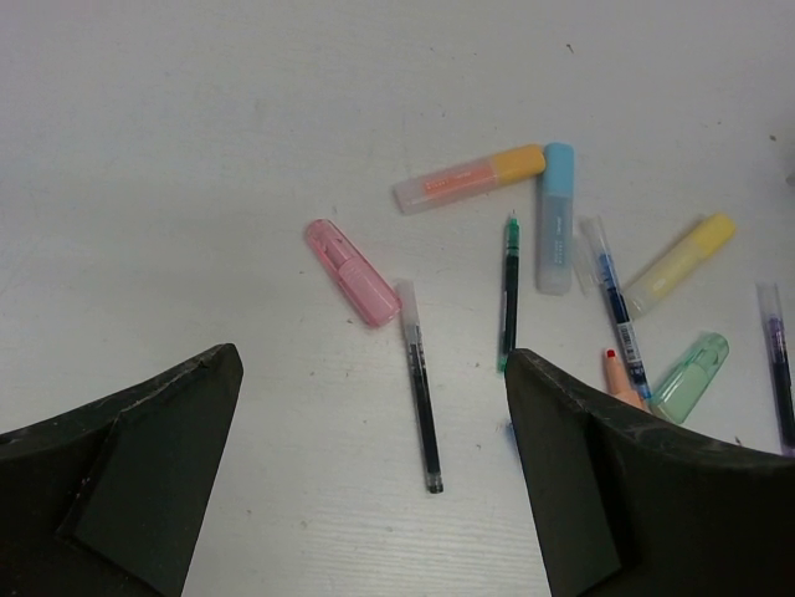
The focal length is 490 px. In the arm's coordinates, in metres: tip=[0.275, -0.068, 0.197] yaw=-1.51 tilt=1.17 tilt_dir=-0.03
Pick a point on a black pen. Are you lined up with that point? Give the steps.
Black pen: at (410, 316)
Going straight down, the gripper lands at: (323, 402)
Gap right in the image ≈ 0.057 m
Gap up in the image ≈ 0.059 m
Image right, in the arm's axes = (cos(yaw), sin(yaw)) = (cos(-1.51), sin(-1.51)) = (0.061, -0.998)
Image up, in the arm's axes = (-sin(yaw), cos(yaw)) = (0.998, 0.061)
Move = gap right · image right + gap up · image up = 0.057 · (0.061, -0.998) + 0.059 · (0.998, 0.061) = (0.062, -0.053) m
Goal = tip + move = (0.275, -0.068) + (0.062, -0.053) = (0.337, -0.121) m
Length of the move = √(0.062² + (-0.053)²) = 0.082 m
Lined up (within 0.02 m)? 0.082 ≥ 0.02, so no
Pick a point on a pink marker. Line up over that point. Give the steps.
Pink marker: at (363, 285)
Going straight down, the gripper lands at: (323, 402)
Gap right in the image ≈ 0.023 m
Gap up in the image ≈ 0.076 m
Image right, in the arm's axes = (cos(yaw), sin(yaw)) = (cos(-1.51), sin(-1.51)) = (0.061, -0.998)
Image up, in the arm's axes = (-sin(yaw), cos(yaw)) = (0.998, 0.061)
Move = gap right · image right + gap up · image up = 0.023 · (0.061, -0.998) + 0.076 · (0.998, 0.061) = (0.077, -0.018) m
Goal = tip + move = (0.275, -0.068) + (0.077, -0.018) = (0.352, -0.086) m
Length of the move = √(0.077² + (-0.018)²) = 0.079 m
Lined up before the move (within 0.02 m)? 0.079 ≥ 0.02, so no
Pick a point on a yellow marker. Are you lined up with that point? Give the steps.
Yellow marker: at (711, 235)
Going straight down, the gripper lands at: (323, 402)
Gap right in the image ≈ 0.299 m
Gap up in the image ≈ 0.134 m
Image right, in the arm's axes = (cos(yaw), sin(yaw)) = (cos(-1.51), sin(-1.51)) = (0.061, -0.998)
Image up, in the arm's axes = (-sin(yaw), cos(yaw)) = (0.998, 0.061)
Move = gap right · image right + gap up · image up = 0.299 · (0.061, -0.998) + 0.134 · (0.998, 0.061) = (0.152, -0.290) m
Goal = tip + move = (0.275, -0.068) + (0.152, -0.290) = (0.427, -0.358) m
Length of the move = √(0.152² + (-0.290)²) = 0.327 m
Lined up (within 0.02 m)? 0.327 ≥ 0.02, so no
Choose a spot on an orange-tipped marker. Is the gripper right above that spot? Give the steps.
Orange-tipped marker: at (619, 386)
Going straight down, the gripper lands at: (323, 402)
Gap right in the image ≈ 0.211 m
Gap up in the image ≈ 0.014 m
Image right, in the arm's axes = (cos(yaw), sin(yaw)) = (cos(-1.51), sin(-1.51)) = (0.061, -0.998)
Image up, in the arm's axes = (-sin(yaw), cos(yaw)) = (0.998, 0.061)
Move = gap right · image right + gap up · image up = 0.211 · (0.061, -0.998) + 0.014 · (0.998, 0.061) = (0.027, -0.210) m
Goal = tip + move = (0.275, -0.068) + (0.027, -0.210) = (0.302, -0.278) m
Length of the move = √(0.027² + (-0.210)²) = 0.212 m
Lined up (within 0.02 m)? 0.212 ≥ 0.02, so no
